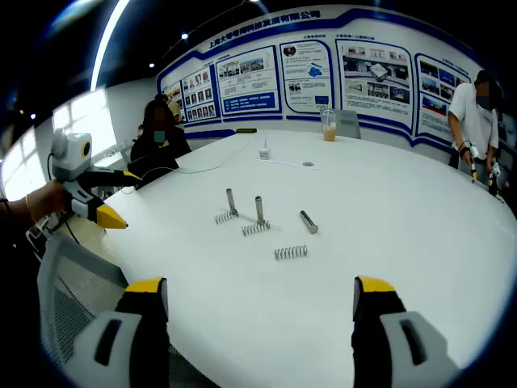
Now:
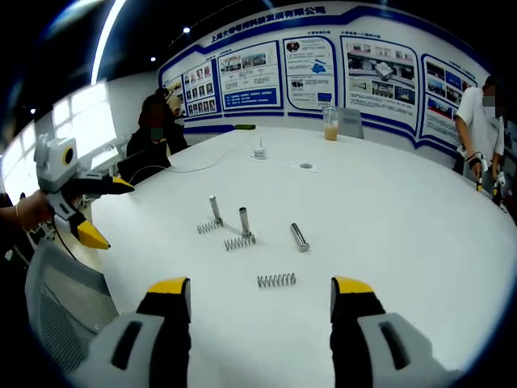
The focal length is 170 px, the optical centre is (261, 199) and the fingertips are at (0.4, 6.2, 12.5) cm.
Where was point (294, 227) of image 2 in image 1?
[303, 214]
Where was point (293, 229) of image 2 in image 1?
[302, 215]
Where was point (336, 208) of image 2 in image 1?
[338, 198]
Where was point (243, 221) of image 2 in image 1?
[258, 209]
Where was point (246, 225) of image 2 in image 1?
[261, 213]
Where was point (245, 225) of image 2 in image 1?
[260, 213]
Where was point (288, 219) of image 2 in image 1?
[297, 208]
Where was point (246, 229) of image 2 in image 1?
[261, 216]
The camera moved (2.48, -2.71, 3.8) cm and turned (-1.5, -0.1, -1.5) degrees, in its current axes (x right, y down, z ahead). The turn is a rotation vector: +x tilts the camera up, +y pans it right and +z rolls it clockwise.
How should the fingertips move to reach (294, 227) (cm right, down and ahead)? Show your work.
Same point in image 1: (303, 214)
Lens distortion: too large to triangulate
Estimated depth ≈ 29.1 cm
Right of the camera = (x − centre x) × depth ÷ focal length = (294 − 261) × 29.1 ÷ 170 = 5.6 cm
Down from the camera = (y − centre y) × depth ÷ focal length = (227 − 199) × 29.1 ÷ 170 = 4.8 cm
Offset = (right, down, depth) − fingertips = (5.6, 4.8, 29.1) − (0.4, 6.2, 12.5) = (5.2, -1.4, 16.6) cm
Between the fingers? no
